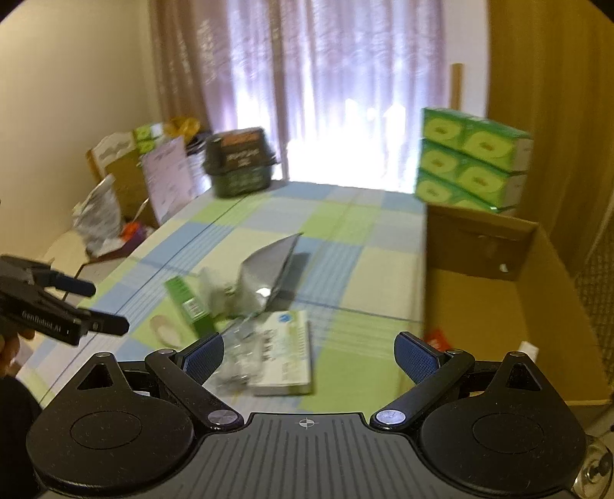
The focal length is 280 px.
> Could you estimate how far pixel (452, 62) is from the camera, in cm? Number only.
88.2
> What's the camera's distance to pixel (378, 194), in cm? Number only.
75.1
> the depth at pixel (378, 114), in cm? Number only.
136.8
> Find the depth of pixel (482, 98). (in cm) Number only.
55.9
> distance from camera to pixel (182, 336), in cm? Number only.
40.1
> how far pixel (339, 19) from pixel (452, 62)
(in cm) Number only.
65.4
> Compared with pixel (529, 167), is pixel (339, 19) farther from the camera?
Yes
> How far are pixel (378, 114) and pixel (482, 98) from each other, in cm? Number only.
89.4
